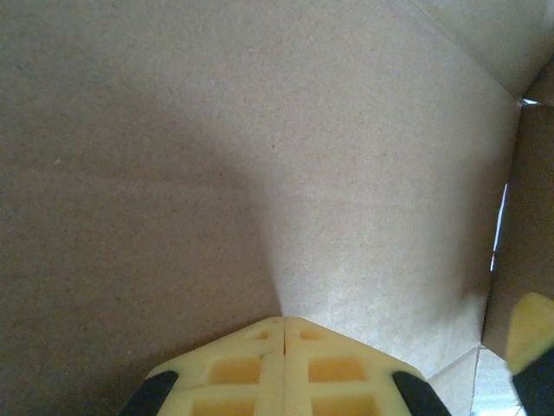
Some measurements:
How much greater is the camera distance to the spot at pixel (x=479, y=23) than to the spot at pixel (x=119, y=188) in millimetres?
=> 81 mm
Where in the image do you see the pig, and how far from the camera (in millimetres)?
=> I can't see the pig here.
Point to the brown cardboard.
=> (x=260, y=130)
